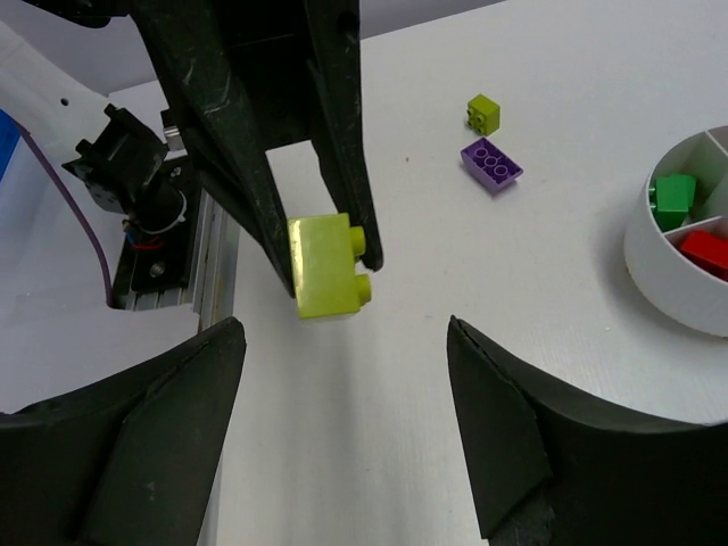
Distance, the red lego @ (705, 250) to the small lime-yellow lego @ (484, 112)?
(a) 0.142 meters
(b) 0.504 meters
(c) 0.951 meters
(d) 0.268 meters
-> d
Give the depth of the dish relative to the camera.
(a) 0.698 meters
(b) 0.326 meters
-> b
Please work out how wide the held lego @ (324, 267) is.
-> 0.020 meters
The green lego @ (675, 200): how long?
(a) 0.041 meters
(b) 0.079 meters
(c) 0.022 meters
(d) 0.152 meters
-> a
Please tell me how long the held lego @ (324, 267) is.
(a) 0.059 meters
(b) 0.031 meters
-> b
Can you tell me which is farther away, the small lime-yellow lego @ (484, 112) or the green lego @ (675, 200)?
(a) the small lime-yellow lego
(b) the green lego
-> a
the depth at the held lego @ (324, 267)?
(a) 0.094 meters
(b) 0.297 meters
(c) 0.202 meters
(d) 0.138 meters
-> d
